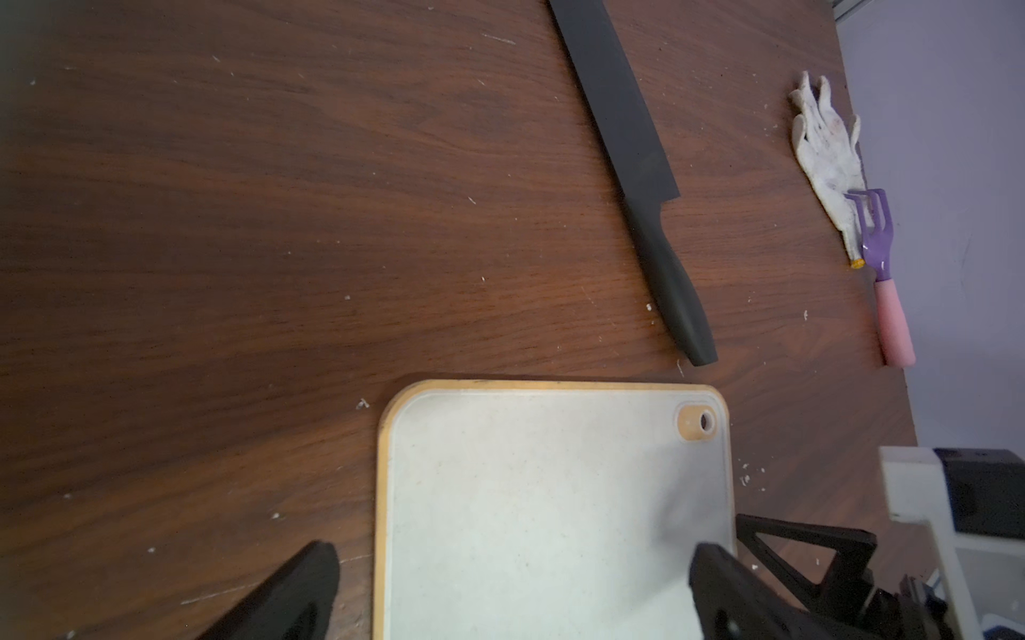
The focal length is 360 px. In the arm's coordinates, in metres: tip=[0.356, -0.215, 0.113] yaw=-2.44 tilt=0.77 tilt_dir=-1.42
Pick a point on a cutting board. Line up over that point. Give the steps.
Cutting board: pixel (553, 492)
Going straight down, the gripper lands at: (430, 482)
Gap right in the image: about 0.070 m
Gap up in the image: about -0.011 m
Image right, in the arm's axes = (cos(yaw), sin(yaw)) = (cos(-2.44), sin(-2.44)) = (-0.764, -0.645)
Image up, in the arm's axes = (-sin(yaw), cos(yaw)) = (0.645, -0.764)
Move = gap right * image right + gap up * image up = 0.070 * (-0.764, -0.645) + (-0.011) * (0.645, -0.764) = (-0.061, -0.037) m
New position = tip + move = (0.356, -0.215) + (-0.061, -0.037) = (0.295, -0.252) m
Distance to move = sqrt((-0.061)^2 + (-0.037)^2) = 0.071 m
Lined up to begin with (within 0.02 m)? 0.071 >= 0.02, so no
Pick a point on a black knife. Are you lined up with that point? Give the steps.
Black knife: pixel (599, 61)
Going straight down, the gripper lands at: (430, 482)
Gap right in the image: about 0.109 m
Gap up in the image: about 0.259 m
Image right, in the arm's axes = (cos(yaw), sin(yaw)) = (cos(-2.44), sin(-2.44)) = (-0.764, -0.645)
Image up, in the arm's axes = (-sin(yaw), cos(yaw)) = (0.645, -0.764)
Move = gap right * image right + gap up * image up = 0.109 * (-0.764, -0.645) + 0.259 * (0.645, -0.764) = (0.084, -0.268) m
New position = tip + move = (0.356, -0.215) + (0.084, -0.268) = (0.440, -0.483) m
Distance to move = sqrt(0.084^2 + (-0.268)^2) = 0.281 m
Lined up (within 0.02 m)? 0.281 >= 0.02, so no
